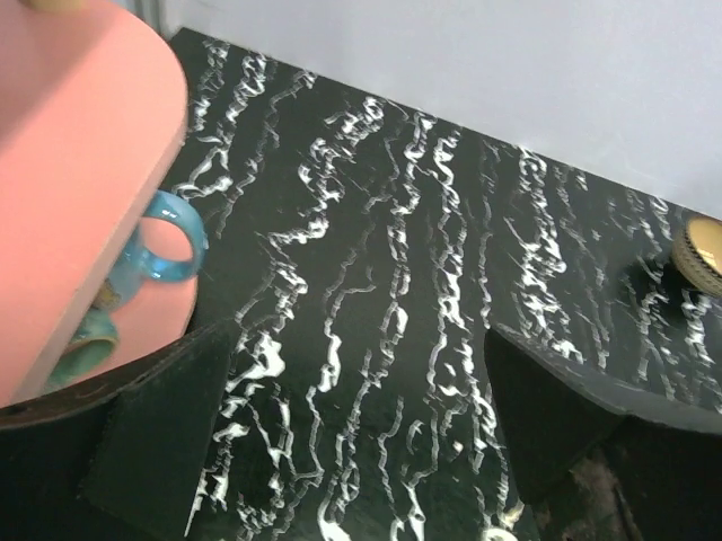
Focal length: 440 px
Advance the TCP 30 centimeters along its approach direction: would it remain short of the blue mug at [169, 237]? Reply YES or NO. NO
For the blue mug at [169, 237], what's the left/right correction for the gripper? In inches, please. That's 6.2 inches to the left.
